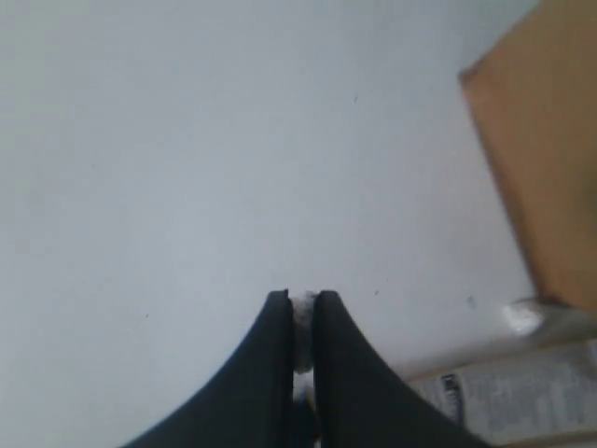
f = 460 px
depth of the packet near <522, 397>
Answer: around 9.7 inches
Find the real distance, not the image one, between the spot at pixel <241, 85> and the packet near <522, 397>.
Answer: around 9.6 inches
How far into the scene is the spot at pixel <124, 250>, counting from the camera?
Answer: around 12.0 inches
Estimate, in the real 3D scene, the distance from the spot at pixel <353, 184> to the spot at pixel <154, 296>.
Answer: around 5.8 inches
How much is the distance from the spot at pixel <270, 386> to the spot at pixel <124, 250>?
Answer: around 10.0 inches
